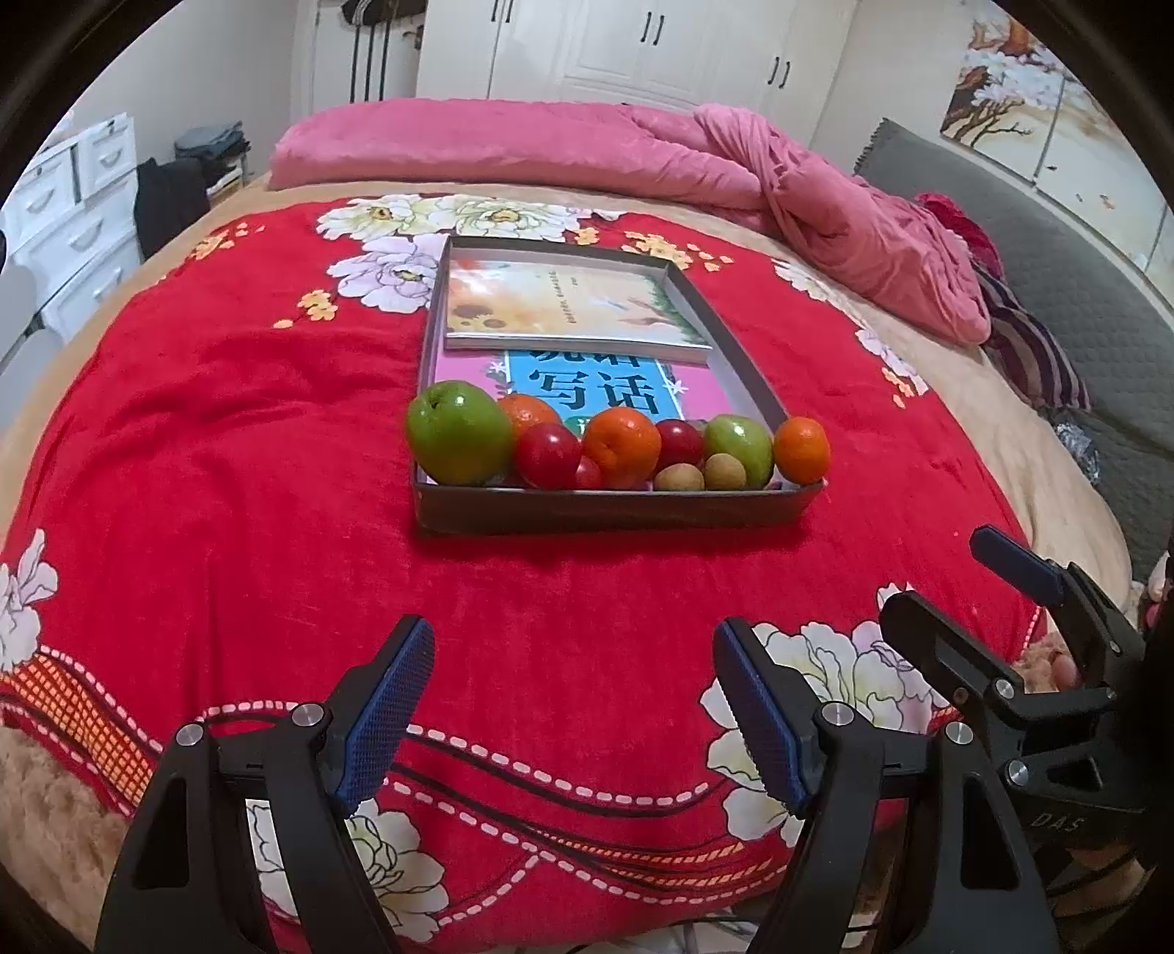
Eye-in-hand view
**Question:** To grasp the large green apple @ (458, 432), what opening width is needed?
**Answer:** 43 mm.

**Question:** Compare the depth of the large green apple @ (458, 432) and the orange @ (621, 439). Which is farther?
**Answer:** The orange.

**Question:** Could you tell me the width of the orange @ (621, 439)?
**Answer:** 35 mm.

